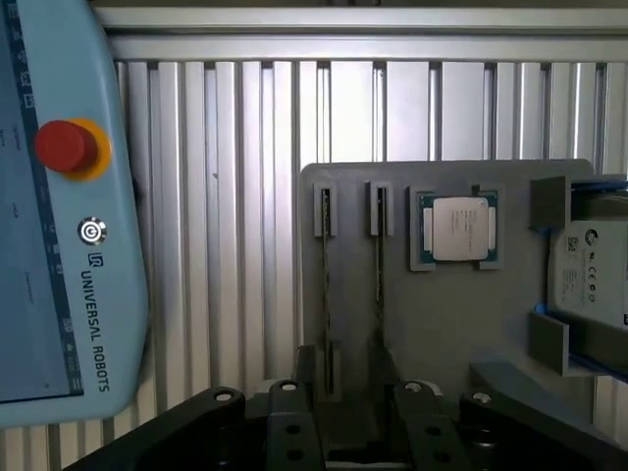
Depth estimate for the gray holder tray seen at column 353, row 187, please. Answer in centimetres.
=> 27.0 centimetres
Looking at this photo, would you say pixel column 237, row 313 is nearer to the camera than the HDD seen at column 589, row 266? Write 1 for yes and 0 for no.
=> 0
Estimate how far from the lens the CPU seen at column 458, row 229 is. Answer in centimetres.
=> 25.8 centimetres
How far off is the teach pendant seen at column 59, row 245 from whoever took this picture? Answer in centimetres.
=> 23.9 centimetres
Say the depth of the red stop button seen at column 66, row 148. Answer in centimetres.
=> 21.4 centimetres
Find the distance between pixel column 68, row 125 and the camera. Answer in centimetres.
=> 21.3 centimetres
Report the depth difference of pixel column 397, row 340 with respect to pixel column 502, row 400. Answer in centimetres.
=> 17.7 centimetres
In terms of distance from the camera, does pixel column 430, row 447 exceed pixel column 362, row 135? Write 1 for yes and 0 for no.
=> 0
